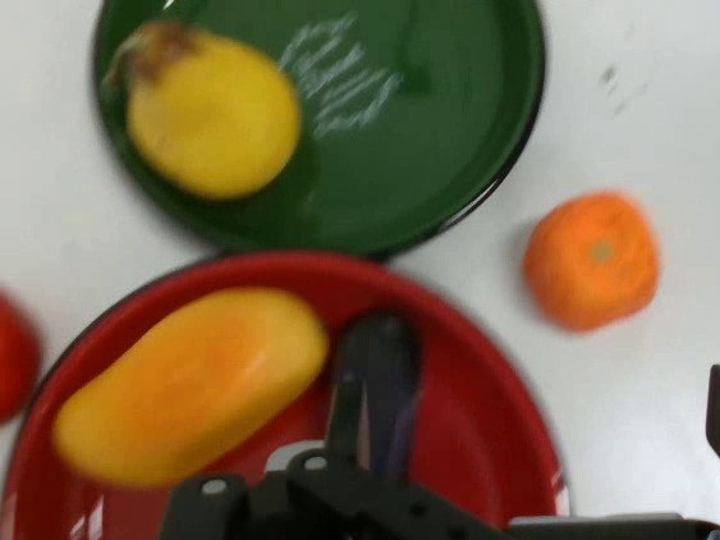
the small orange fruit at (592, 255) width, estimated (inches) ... 2
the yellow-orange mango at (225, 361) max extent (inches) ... 4
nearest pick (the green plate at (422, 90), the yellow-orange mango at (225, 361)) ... yellow-orange mango
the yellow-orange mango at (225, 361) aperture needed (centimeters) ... 6
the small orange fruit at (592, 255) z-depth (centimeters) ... 32
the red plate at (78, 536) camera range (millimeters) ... 338
